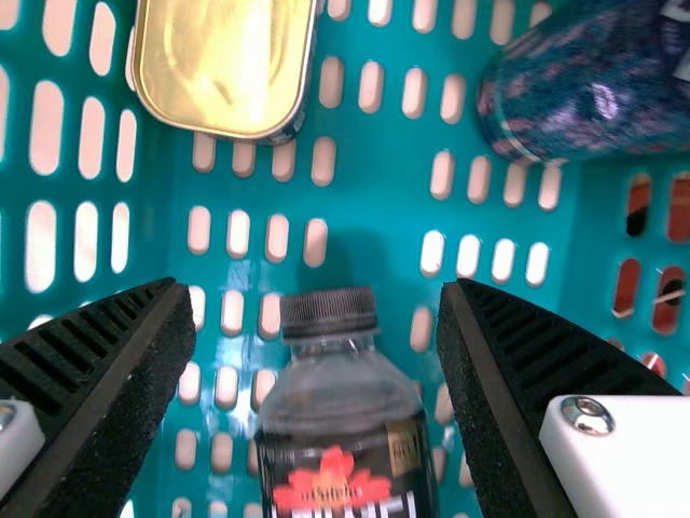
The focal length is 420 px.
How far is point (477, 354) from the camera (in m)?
0.089
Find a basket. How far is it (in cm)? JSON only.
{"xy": [391, 199], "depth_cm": 19.5}
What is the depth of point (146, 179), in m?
0.166
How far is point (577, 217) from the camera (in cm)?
19.9
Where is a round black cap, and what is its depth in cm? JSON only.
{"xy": [343, 312], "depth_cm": 15.7}
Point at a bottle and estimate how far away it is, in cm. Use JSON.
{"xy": [343, 445], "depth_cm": 13.8}
